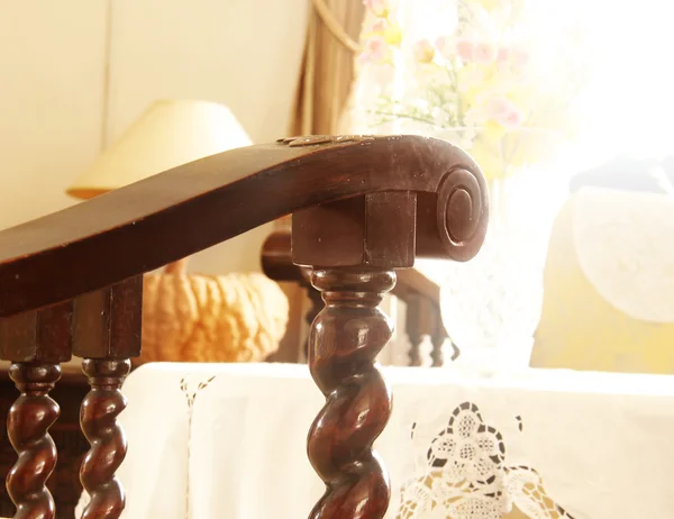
- Estimate the physical length of the beige lamp shade from the picture.
- Approximately 0.29 meters
- Nearer to camera: the wooden baluster at (419, 325), or the table lamp at (174, 287)?
- The table lamp
- What's the physical length of the table lamp at (174, 287)?
- Approximately 0.38 meters
